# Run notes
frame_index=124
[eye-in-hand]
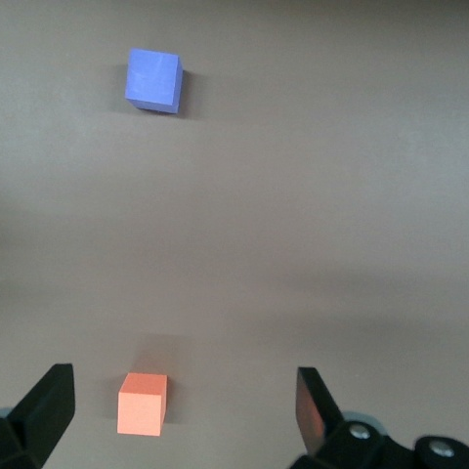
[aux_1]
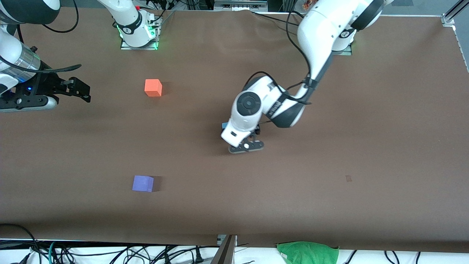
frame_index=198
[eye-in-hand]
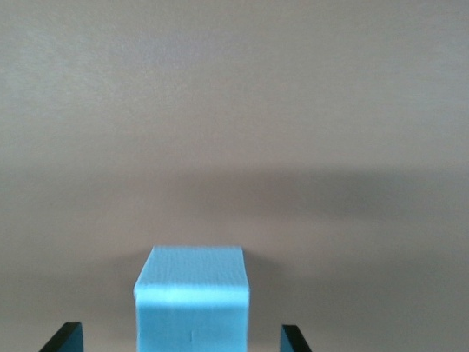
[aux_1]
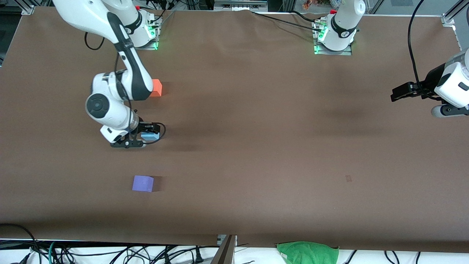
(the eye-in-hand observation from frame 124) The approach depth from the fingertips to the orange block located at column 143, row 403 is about 33.9 cm.
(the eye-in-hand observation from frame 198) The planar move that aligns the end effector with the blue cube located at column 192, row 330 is 0.4 cm right and 0.1 cm up.
